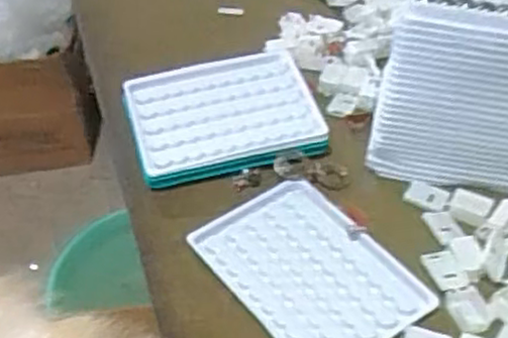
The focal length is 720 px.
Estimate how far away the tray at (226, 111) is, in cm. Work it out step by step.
Edge pixels: (133, 138), (314, 97)
Physical size ≈ 13.6 cm
Size in the image = sqrt((314 - 133)^2 + (138 - 97)^2) = 186 px
Distance = focal length * physical size / size in the image = 720 * 13.6 / 186 = 52.6 cm
